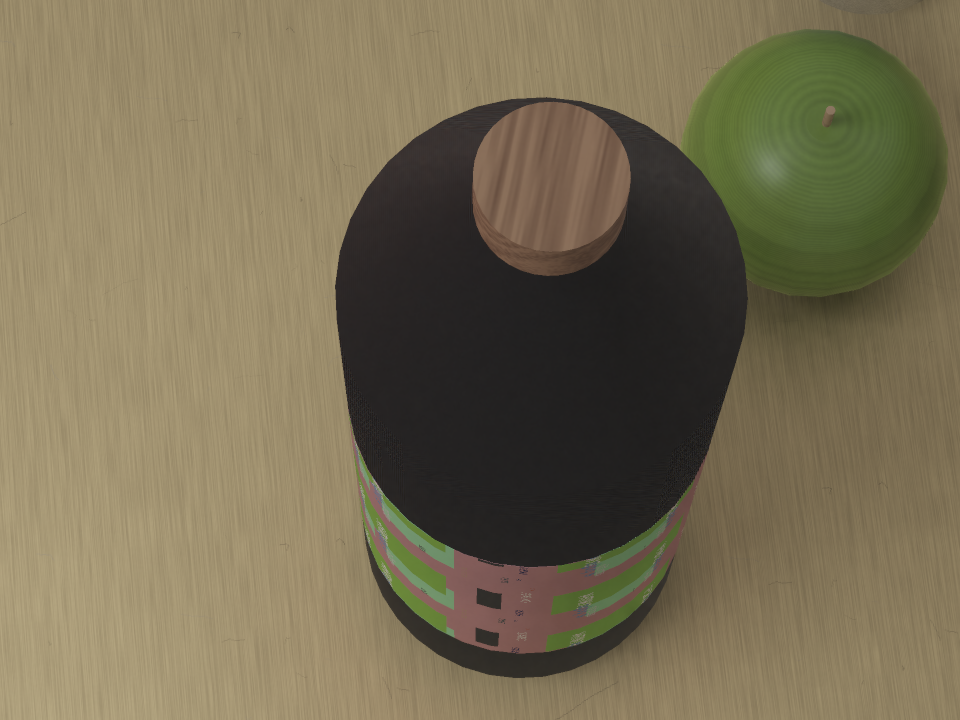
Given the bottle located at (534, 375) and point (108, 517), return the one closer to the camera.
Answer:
the bottle located at (534, 375)
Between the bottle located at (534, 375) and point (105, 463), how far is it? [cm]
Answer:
around 29.2 cm
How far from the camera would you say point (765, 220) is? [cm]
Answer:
around 88.6 cm
